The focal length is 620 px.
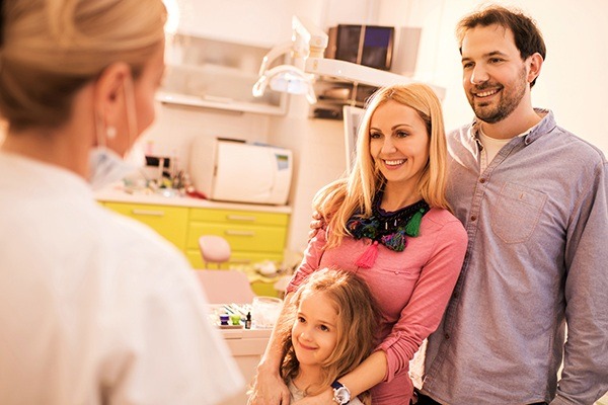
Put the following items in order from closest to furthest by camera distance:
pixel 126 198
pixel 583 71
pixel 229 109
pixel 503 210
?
pixel 503 210
pixel 583 71
pixel 126 198
pixel 229 109

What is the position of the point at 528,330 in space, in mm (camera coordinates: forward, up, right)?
(1669, -344, 603)

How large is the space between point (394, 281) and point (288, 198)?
324cm

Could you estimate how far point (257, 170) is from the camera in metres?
4.54

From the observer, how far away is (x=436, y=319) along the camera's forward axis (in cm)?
162

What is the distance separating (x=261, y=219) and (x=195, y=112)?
3.73 ft

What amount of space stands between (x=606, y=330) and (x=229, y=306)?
1.38 meters

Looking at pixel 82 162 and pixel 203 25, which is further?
pixel 203 25

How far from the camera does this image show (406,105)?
1708 millimetres

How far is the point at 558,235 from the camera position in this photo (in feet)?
5.35

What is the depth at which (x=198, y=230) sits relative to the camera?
449 cm

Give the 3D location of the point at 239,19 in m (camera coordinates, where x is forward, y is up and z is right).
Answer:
(4.76, 1.40, -0.49)

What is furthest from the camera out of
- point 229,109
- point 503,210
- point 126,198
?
point 229,109

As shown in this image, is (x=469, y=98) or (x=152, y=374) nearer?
(x=152, y=374)

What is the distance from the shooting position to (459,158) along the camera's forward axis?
6.07 feet

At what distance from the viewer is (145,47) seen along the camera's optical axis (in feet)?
2.54

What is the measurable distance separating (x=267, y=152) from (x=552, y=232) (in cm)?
317

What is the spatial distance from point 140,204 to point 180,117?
1040mm

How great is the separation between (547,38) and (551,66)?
155 mm

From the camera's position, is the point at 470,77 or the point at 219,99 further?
the point at 219,99

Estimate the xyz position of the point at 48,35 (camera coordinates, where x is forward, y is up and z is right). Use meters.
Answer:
(0.71, 0.19, -0.29)

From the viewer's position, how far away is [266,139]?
5.38 meters

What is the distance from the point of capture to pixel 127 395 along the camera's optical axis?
2.40 ft
